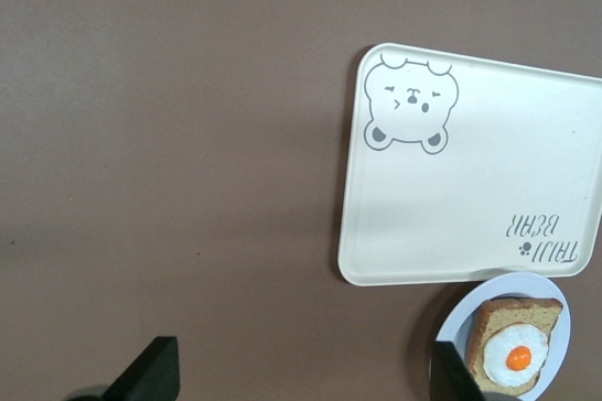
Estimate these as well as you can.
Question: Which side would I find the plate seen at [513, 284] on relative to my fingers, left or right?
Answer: right

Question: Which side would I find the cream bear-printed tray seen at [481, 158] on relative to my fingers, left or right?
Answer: right

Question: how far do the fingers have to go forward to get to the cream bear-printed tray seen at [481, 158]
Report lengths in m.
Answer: 0.36

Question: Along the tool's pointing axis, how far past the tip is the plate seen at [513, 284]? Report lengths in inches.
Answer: 14

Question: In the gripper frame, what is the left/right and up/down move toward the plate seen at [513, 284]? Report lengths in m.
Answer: right by 0.24 / down by 0.08

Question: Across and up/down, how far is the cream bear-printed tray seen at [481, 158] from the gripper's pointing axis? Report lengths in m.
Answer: right by 0.19 / up by 0.08

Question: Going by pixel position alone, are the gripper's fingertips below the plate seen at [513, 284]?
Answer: yes

